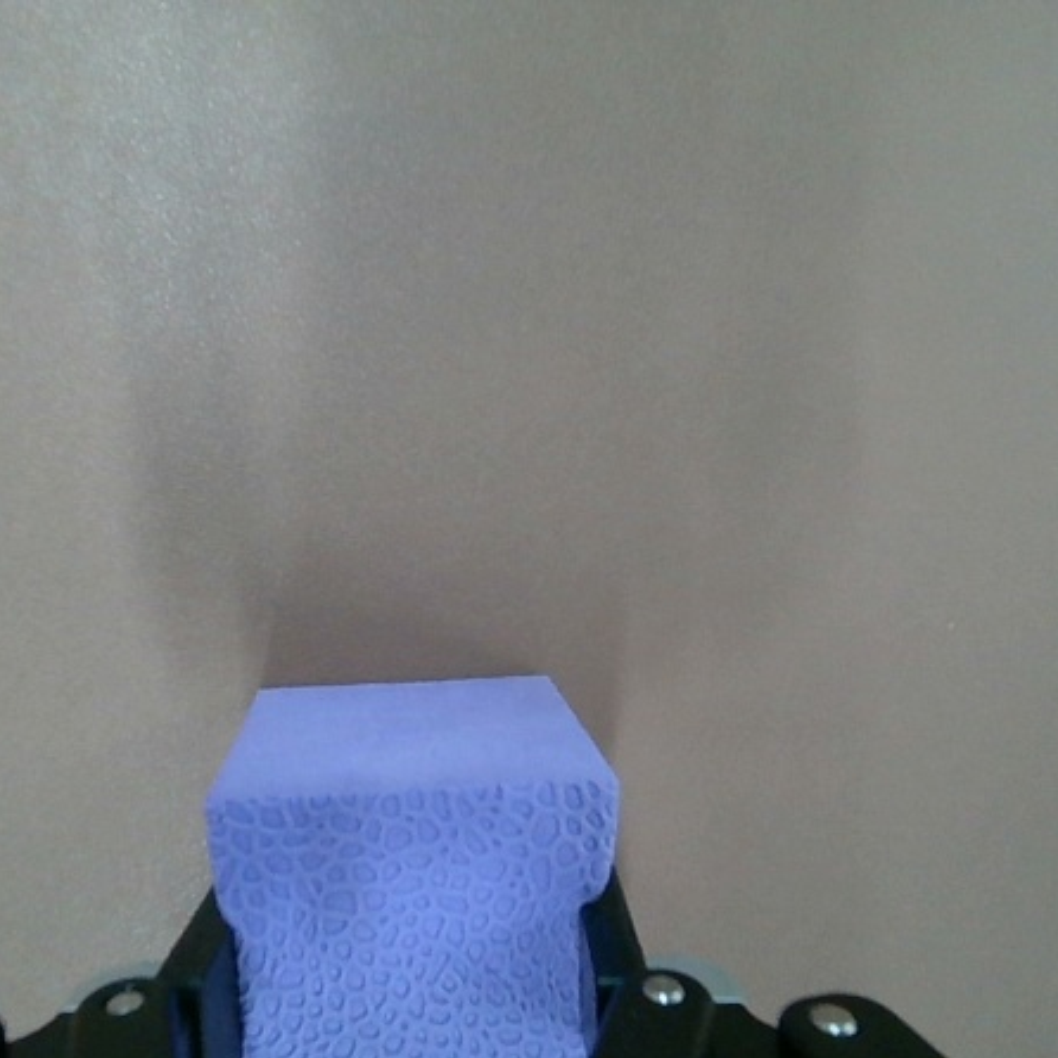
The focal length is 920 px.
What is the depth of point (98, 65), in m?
0.169
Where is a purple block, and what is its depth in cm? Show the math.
Pixel: (411, 836)
Edges: (221, 907), (580, 907)
Size in pixels = 580 - 221 = 359 px
Physical size ≈ 5.1 cm
Depth = focal length * physical size / size in pixels = 920 * 5.1 / 359 = 13.1 cm
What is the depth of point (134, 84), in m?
0.170
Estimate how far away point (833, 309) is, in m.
0.189
